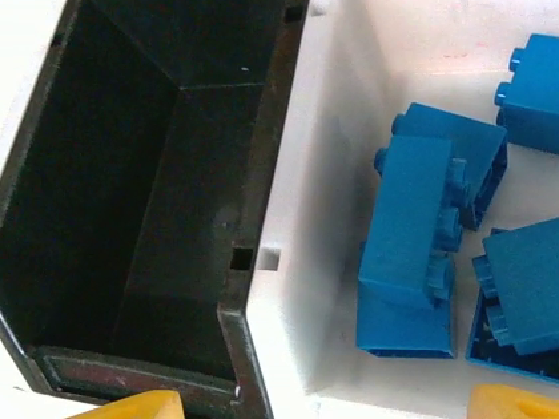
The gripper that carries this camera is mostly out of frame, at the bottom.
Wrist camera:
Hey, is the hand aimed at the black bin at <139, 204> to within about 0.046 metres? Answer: no
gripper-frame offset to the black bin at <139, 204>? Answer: 0.090 metres left, 0.039 metres down, 0.176 metres forward
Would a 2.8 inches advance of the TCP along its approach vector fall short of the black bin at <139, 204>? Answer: yes
